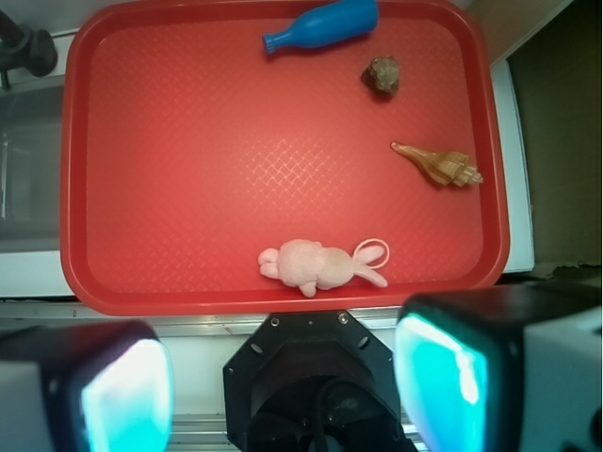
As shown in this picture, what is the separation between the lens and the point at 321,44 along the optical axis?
0.960 ft

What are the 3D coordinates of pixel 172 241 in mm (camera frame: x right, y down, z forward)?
(-106, 10, 289)

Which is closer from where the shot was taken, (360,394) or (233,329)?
(360,394)

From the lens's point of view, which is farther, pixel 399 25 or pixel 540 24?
pixel 399 25

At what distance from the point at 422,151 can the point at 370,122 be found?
5.7 cm

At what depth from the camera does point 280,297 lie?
278 mm

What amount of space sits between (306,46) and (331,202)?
5.98 inches

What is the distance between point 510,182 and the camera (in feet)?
1.017

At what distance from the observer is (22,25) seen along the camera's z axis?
27.9cm

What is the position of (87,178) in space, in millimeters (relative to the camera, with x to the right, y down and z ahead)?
(-191, -50, 289)

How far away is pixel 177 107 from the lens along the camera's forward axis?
11.67 inches

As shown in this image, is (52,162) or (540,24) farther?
(52,162)

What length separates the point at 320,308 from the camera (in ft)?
0.909

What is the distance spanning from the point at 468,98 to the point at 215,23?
27.0 cm

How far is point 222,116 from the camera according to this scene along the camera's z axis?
29.7 cm

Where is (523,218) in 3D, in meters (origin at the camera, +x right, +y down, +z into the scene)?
(0.247, -0.012, 0.309)

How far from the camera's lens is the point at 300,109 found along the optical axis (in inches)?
11.82

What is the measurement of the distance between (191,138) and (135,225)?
98 millimetres

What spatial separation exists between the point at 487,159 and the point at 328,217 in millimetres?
166

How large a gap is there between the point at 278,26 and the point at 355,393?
1.092ft

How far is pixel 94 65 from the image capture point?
296 mm
